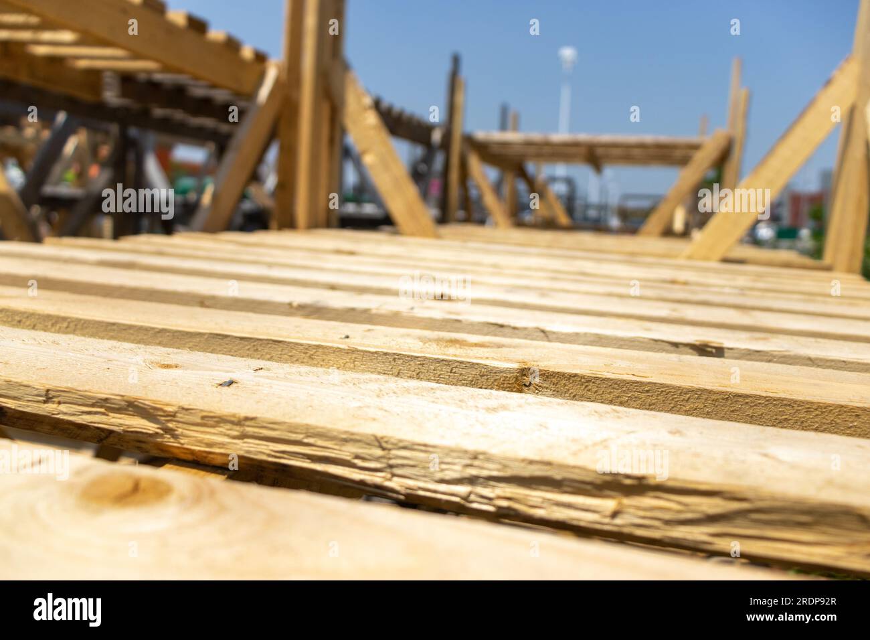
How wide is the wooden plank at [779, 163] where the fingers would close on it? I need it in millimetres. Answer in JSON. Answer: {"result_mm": 96}
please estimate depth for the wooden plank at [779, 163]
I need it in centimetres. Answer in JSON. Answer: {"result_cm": 282.7}
